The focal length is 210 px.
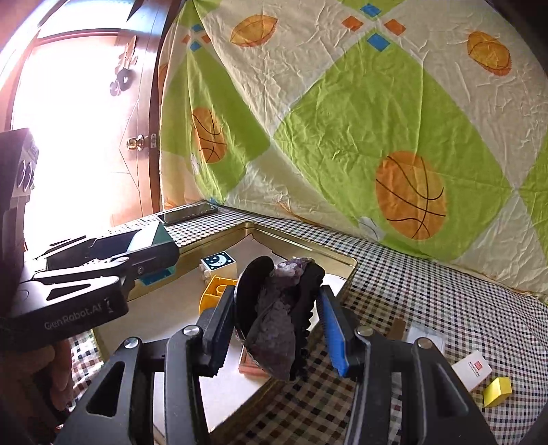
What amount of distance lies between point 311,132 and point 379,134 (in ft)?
0.436

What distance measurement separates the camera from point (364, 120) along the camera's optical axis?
318mm

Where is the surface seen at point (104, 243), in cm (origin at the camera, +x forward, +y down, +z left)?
(13.2, 0.7, 14.3)

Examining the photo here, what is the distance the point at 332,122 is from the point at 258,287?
36.4 centimetres

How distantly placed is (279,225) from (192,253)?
0.818 feet

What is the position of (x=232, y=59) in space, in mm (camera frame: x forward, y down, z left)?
(380, -441, 110)

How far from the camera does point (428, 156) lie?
28.1 cm

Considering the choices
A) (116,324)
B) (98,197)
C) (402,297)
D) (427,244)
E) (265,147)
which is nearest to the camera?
(116,324)

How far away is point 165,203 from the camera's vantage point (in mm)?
648

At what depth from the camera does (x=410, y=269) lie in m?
0.331

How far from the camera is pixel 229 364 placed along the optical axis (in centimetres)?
16.0

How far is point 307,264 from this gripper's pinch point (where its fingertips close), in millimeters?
28

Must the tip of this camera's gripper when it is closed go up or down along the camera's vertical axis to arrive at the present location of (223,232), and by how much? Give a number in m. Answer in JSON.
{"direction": "up", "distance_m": 0.041}

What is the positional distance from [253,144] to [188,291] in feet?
1.215

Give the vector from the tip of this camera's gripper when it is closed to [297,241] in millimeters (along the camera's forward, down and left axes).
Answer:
(188, -27, -30)

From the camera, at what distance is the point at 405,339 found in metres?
0.171

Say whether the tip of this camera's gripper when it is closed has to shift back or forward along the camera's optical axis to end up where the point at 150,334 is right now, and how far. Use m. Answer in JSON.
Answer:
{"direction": "forward", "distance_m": 0.043}

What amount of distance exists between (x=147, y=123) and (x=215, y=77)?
12.92 inches

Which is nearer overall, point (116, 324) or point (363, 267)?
point (116, 324)

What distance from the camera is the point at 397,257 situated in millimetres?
374

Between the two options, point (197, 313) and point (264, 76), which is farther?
point (264, 76)

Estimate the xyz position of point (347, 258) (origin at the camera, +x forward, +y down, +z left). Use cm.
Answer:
(26.7, 3.1, -9.3)

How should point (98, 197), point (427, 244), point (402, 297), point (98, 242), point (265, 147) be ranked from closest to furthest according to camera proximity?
point (98, 242), point (402, 297), point (427, 244), point (265, 147), point (98, 197)

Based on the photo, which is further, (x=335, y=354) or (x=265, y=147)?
(x=265, y=147)

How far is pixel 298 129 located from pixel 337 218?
0.673ft

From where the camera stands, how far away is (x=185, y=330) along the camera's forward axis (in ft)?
0.243

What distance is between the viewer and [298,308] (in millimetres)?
102
